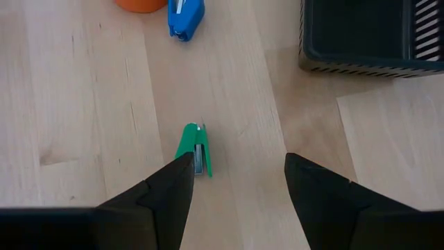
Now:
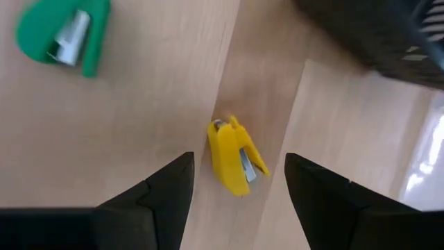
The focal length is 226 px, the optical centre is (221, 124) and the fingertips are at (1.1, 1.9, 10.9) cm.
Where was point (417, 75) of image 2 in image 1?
[428, 70]
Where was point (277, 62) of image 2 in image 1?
[316, 111]
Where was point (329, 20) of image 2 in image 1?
[337, 69]
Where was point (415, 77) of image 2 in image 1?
[429, 71]
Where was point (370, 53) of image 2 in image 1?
[381, 72]
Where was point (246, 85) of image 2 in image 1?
[303, 135]
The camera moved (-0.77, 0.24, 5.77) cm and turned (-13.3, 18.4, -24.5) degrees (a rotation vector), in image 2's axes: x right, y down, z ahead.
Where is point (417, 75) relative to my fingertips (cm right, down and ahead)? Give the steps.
Match in image 1: (428, 70)
Lens distortion: small
Without the rotation = (428, 70) rotated by (13.3, -18.4, 24.5) degrees = (340, 94)
Parallax in x = 340 - 417 = -77 px
Pixels from centre = 340 - 221 = 119 px
Depth = (focal length * move right - pixels from centre * move ahead) / parallax = (226 * (-0.77) - 119 * 5.77) / (-77) = (-174.02 - 686.63) / (-77) = -860.65 / (-77) = 11.2 cm
Right of the camera: about 9.9 cm
Down from the camera: about -2.4 cm
From the fingertips = (right, down, depth) - fingertips = (9.9, -2.4, 11.2) - (1.1, 1.9, 10.9) = (8.8, -4.3, 0.3) cm
Would closing now pinch that exact spot? no
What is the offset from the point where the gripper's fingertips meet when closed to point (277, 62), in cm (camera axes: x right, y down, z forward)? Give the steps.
Match in image 1: (316, 111)
Lens distortion: small
Without the rotation = (316, 111) rotated by (13.3, -18.4, 24.5) degrees = (249, 85)
Parallax in x = 249 - 277 = -28 px
Pixels from centre = 249 - 221 = 28 px
Depth = (focal length * move right - pixels from centre * move ahead) / parallax = (226 * (-0.77) - 28 * 5.77) / (-28) = (-174.02 - 161.56) / (-28) = -335.58 / (-28) = 12.0 cm
Right of the camera = (x - centre x) * depth / focal length = (277 - 221) * 12.0 / 226 = 3.0 cm
Down from the camera = (y - centre y) * depth / focal length = (62 - 124) * 12.0 / 226 = -3.3 cm
From the fingertips = (right, down, depth) - fingertips = (3.0, -3.3, 12.0) - (1.1, 1.9, 10.9) = (1.9, -5.2, 1.1) cm
Would closing now pinch that exact spot? no
